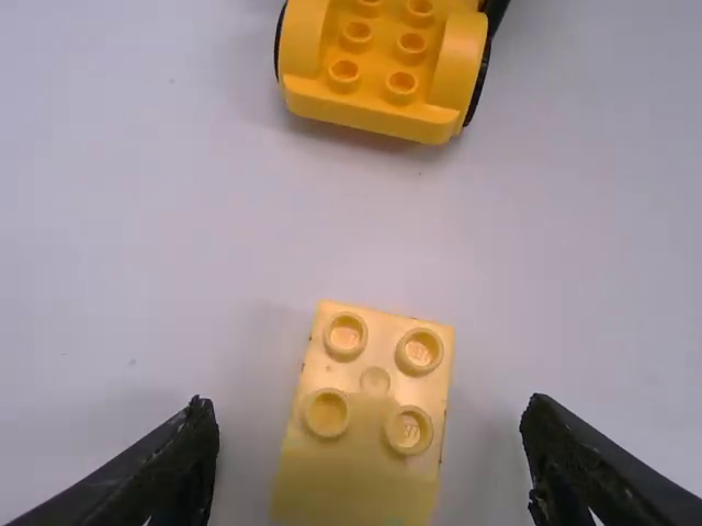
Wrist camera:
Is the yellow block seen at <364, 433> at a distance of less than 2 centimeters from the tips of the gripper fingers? yes
